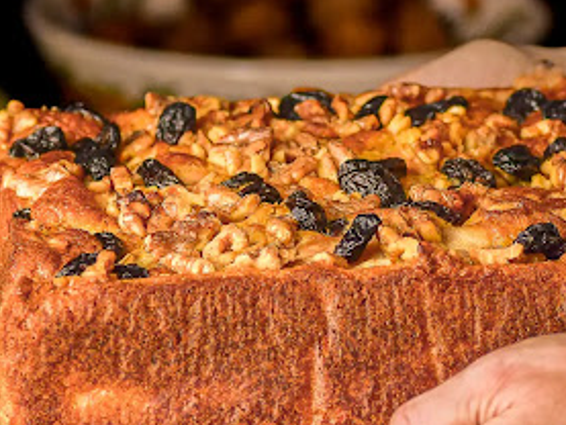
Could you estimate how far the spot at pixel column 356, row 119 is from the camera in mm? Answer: 873 millimetres
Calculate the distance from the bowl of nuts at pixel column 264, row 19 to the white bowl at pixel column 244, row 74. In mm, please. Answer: 100 millimetres
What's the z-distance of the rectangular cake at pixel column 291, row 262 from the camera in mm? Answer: 775 millimetres
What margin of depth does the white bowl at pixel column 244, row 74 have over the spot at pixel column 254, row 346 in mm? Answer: 325 millimetres
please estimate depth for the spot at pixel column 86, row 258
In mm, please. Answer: 775 millimetres
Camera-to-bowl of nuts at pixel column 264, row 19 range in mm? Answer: 1194 millimetres
